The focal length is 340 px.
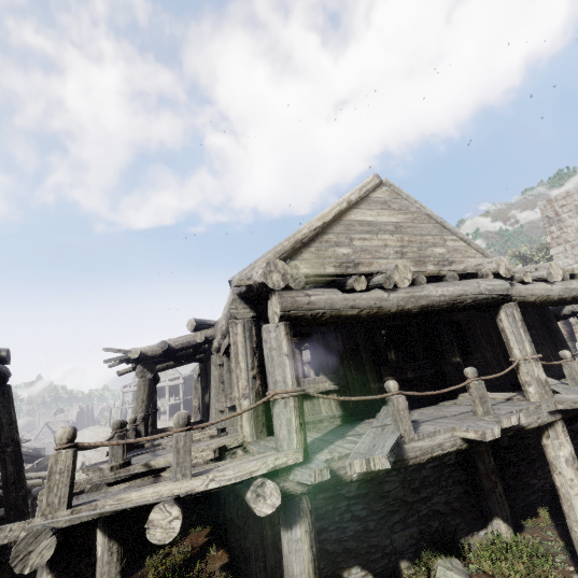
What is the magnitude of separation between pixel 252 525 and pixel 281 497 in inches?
88.3

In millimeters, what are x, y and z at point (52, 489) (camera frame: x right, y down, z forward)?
(-2258, 1925, 3336)

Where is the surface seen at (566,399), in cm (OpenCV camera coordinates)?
(443, 177, 513)

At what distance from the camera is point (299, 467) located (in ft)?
12.6

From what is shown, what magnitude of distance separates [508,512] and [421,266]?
232 inches

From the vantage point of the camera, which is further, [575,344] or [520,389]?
[575,344]

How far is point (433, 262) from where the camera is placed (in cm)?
930

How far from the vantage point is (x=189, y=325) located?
1130 cm

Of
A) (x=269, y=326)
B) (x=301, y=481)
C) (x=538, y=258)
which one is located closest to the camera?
(x=301, y=481)

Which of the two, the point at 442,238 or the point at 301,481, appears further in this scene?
the point at 442,238

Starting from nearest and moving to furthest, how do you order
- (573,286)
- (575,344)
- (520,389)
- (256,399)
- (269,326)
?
(269,326) → (256,399) → (573,286) → (520,389) → (575,344)

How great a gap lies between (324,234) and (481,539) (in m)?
7.42

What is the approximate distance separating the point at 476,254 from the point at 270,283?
7.63 m

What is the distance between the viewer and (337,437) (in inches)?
206

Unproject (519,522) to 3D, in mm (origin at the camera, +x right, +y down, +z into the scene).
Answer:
(5136, 5210, 7074)

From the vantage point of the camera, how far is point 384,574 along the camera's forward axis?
5.78 meters

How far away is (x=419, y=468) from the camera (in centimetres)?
666

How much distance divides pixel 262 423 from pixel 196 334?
5536mm

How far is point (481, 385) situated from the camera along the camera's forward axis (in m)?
5.18

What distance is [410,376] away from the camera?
7325mm

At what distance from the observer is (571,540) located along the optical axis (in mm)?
6133

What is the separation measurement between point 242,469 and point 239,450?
2031 mm
